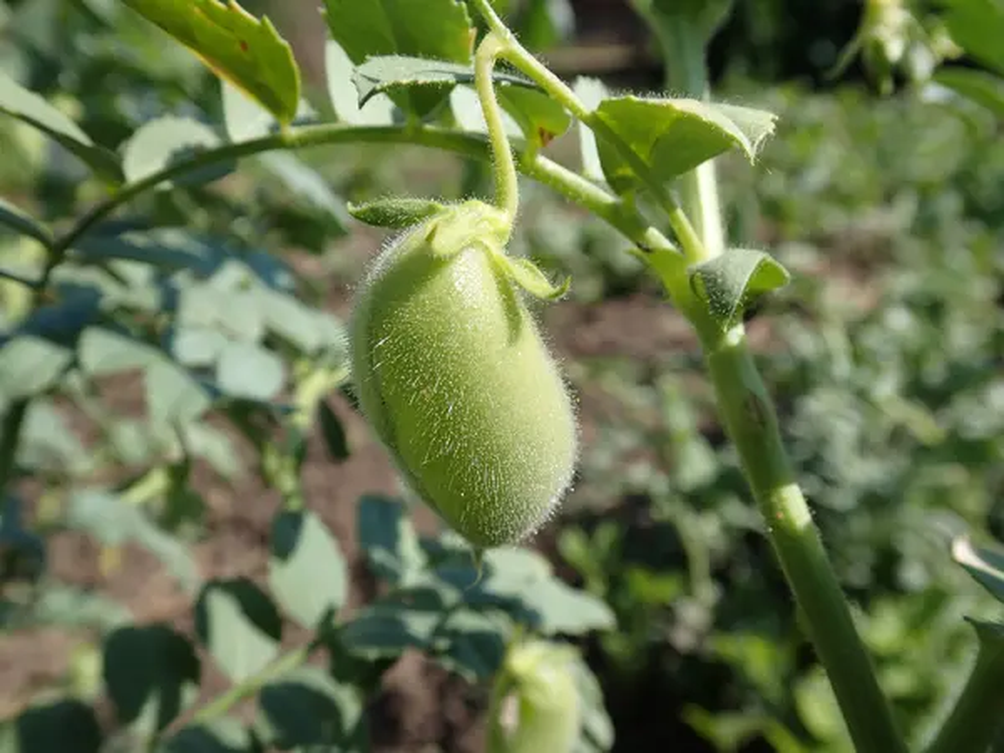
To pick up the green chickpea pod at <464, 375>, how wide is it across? 0.6 inches
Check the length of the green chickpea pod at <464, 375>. 1.0 inches
